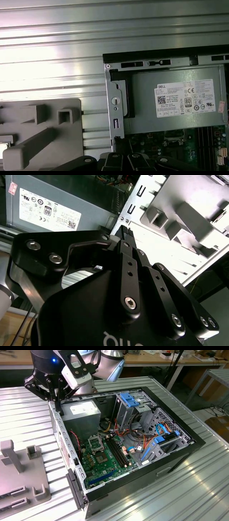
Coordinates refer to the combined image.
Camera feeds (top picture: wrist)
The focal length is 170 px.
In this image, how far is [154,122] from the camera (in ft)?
0.684

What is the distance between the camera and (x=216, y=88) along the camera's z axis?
21.1 cm

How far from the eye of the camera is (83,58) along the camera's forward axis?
0.368 m

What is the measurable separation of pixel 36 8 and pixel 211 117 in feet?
1.312

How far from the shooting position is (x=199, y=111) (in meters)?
0.210

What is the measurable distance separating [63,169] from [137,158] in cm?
4.9

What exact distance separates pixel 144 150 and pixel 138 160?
0.258 metres

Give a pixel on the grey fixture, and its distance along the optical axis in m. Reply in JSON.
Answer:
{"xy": [66, 148], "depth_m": 0.356}

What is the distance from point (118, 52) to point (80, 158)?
0.292 metres

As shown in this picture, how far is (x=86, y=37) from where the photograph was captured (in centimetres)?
36.9

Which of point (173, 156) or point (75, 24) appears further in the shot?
point (75, 24)

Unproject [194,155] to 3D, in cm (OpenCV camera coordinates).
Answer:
(17.1, 15.1, 34.2)

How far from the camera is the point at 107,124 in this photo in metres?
0.363

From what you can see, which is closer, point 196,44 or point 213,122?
point 213,122

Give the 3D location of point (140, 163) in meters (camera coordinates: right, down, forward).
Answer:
(0.017, 0.051, 0.104)

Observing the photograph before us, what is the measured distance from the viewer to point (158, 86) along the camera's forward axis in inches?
8.25

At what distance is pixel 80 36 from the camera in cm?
36.9

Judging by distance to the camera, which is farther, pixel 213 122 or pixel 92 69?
pixel 92 69
